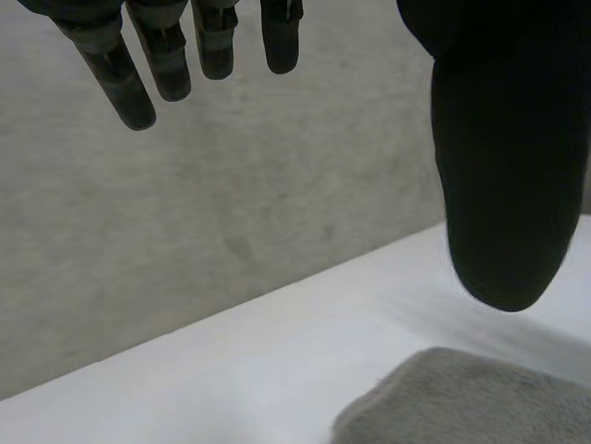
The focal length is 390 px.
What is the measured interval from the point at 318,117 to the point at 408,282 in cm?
34.2

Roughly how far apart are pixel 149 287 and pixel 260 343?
0.22 m

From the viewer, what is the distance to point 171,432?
0.45 m

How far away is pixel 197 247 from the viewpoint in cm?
67.6

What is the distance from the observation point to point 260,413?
0.44 m

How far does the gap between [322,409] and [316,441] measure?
0.04 meters

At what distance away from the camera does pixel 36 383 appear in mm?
599

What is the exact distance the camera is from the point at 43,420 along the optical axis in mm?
515

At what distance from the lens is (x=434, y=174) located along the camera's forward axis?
2.864ft

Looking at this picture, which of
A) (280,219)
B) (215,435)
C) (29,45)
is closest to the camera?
(215,435)

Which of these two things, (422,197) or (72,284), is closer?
(72,284)

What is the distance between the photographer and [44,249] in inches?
22.88

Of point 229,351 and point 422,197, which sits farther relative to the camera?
point 422,197

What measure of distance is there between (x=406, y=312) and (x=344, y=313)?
94 millimetres

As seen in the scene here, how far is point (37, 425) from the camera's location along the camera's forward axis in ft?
1.67

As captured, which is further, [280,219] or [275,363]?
[280,219]

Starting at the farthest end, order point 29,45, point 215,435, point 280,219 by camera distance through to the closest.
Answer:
1. point 280,219
2. point 29,45
3. point 215,435

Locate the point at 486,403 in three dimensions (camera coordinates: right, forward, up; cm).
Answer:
(14.1, 28.6, -13.4)

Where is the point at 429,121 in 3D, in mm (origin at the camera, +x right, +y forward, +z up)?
(290, 847, 219)

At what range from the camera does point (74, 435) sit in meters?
0.47

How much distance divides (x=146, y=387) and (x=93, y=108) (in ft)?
1.36

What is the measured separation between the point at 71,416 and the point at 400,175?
0.71 meters

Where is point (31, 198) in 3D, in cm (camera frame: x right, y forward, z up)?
(-38.5, 56.6, 3.5)
